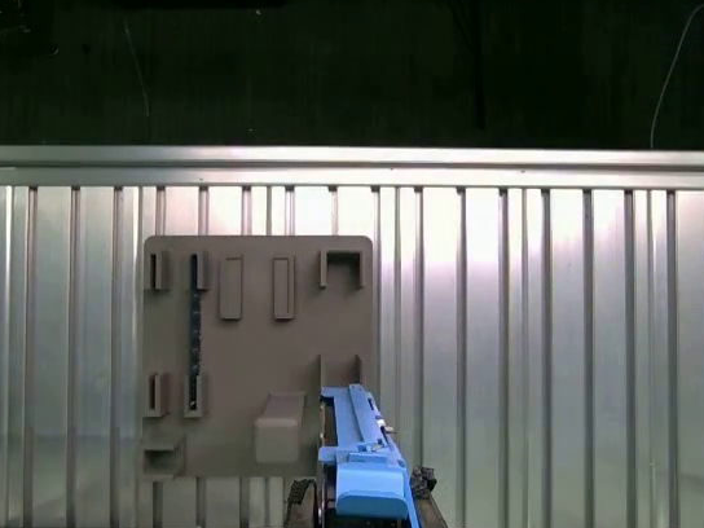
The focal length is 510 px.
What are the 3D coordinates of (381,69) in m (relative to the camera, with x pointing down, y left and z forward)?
(-0.490, -0.072, 1.316)

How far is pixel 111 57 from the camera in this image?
4.206 ft

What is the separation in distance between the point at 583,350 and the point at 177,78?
3.855ft

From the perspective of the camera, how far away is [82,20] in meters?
1.283

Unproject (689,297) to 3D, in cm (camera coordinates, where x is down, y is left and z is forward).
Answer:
(3.1, -31.7, 49.0)

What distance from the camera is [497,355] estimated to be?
476 mm

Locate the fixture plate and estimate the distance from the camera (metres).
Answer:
(259,346), 0.453 metres

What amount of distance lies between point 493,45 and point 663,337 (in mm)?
1067

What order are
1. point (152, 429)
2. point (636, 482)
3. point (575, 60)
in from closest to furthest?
point (152, 429) < point (636, 482) < point (575, 60)

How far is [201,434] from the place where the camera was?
1.463 ft

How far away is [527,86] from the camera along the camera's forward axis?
1345mm

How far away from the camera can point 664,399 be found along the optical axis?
0.482 metres

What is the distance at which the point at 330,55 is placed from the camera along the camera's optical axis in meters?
1.311

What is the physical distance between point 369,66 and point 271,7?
0.292 m

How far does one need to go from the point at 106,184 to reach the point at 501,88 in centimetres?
112.7

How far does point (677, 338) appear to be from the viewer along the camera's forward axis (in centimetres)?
48.7

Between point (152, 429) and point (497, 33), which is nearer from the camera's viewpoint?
point (152, 429)

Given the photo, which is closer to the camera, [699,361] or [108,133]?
[699,361]

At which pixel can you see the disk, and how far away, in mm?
(361, 470), 132 mm
